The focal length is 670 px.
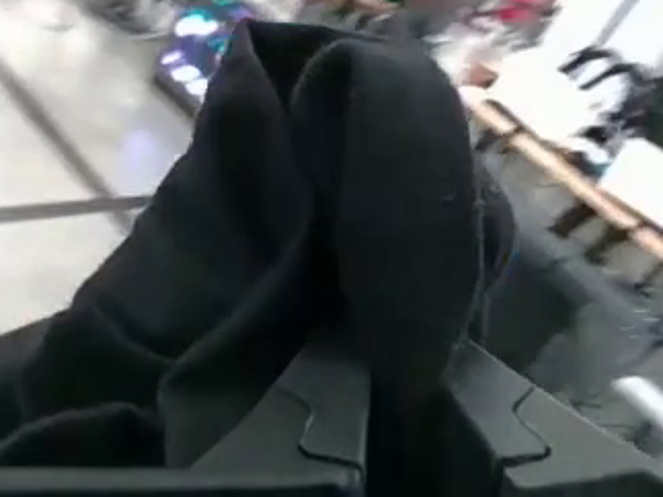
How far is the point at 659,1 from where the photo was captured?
3.775 meters

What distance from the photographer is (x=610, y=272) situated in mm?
3267

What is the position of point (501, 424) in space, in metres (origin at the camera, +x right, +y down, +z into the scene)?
(0.017, 0.018, 0.068)

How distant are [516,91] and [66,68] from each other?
7.097ft

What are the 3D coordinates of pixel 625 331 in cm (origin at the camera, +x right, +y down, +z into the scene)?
(130.8, 37.0, 306.3)

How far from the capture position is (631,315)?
3.019 m

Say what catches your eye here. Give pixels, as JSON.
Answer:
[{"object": "black garment", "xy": [347, 270]}]

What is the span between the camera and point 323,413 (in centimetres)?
6.9

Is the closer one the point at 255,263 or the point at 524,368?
the point at 255,263

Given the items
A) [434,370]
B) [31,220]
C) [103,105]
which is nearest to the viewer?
[434,370]

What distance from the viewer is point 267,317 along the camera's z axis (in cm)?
10.0

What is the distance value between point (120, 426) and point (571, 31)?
171.36 inches

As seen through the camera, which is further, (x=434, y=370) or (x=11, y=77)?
(x=11, y=77)

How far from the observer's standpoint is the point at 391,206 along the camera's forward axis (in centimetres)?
8.8

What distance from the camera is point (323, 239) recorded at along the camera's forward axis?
0.326 feet

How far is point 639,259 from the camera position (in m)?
3.227

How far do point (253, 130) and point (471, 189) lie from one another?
38 mm

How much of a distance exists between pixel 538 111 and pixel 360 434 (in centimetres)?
329.4
